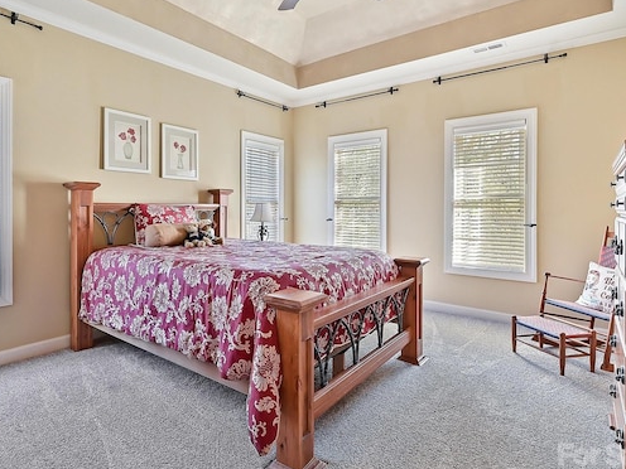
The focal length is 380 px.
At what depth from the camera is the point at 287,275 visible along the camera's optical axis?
2055 millimetres

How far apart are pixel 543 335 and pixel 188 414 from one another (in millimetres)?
2755

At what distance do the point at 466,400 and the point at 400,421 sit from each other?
52cm

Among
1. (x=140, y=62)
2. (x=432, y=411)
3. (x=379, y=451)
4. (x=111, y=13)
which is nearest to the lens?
(x=379, y=451)

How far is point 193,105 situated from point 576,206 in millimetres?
4074

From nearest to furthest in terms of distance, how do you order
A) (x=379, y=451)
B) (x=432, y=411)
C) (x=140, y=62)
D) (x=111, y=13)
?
1. (x=379, y=451)
2. (x=432, y=411)
3. (x=111, y=13)
4. (x=140, y=62)

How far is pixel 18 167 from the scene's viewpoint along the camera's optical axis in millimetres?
2852

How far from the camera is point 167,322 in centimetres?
238

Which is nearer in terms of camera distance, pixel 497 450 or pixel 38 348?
pixel 497 450

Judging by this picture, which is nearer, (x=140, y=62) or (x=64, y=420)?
(x=64, y=420)

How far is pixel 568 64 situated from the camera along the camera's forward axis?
384 cm

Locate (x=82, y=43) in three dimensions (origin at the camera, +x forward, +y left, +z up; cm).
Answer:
(323, 207, 172)

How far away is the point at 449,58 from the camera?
417cm

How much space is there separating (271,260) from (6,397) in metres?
1.86

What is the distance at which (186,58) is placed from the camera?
3.98 metres

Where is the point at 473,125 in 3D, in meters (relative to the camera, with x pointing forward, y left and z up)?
(4.31, -1.75, 1.21)

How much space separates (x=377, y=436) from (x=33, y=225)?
9.80 feet

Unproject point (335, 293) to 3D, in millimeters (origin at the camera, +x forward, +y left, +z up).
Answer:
(2314, -123, -342)

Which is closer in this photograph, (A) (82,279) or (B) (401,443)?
(B) (401,443)

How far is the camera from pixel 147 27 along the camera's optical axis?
330 centimetres

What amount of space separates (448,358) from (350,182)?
274cm

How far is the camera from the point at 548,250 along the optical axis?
13.2 feet

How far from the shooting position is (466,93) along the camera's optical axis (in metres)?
4.36
